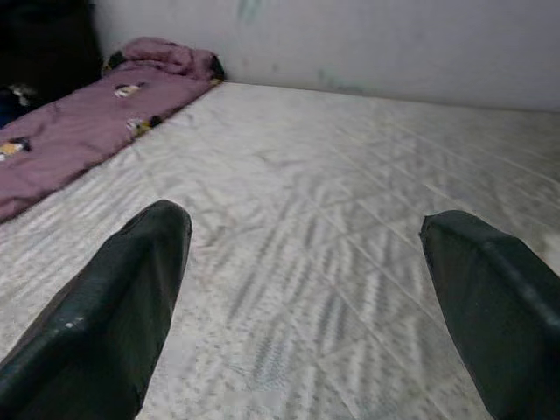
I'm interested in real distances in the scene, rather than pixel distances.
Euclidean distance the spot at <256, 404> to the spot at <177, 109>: 97 centimeters
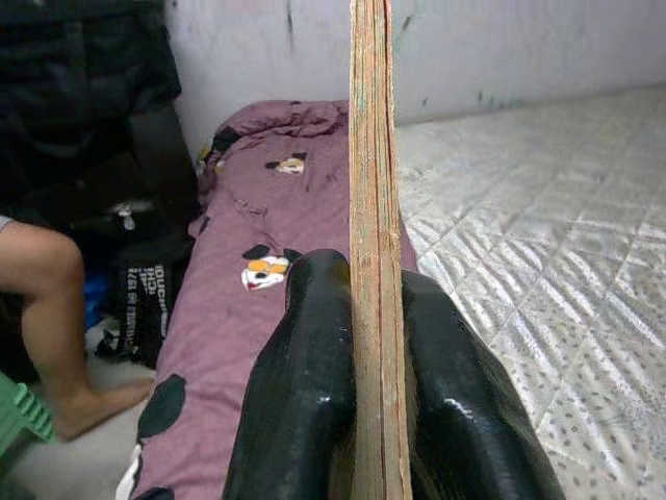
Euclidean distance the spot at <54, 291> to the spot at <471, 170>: 95 centimeters
